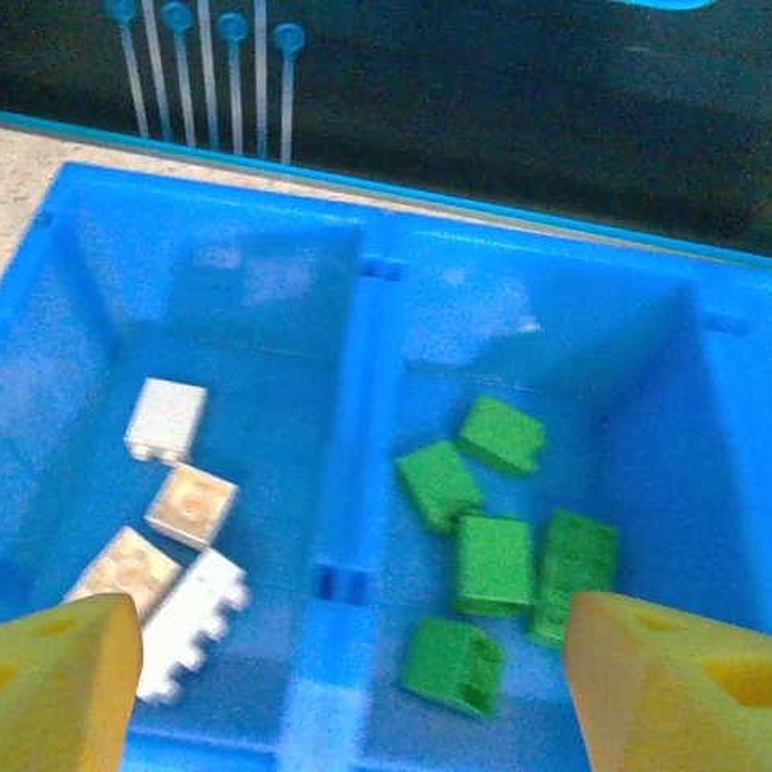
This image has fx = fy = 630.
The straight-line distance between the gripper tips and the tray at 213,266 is 26.2 cm.
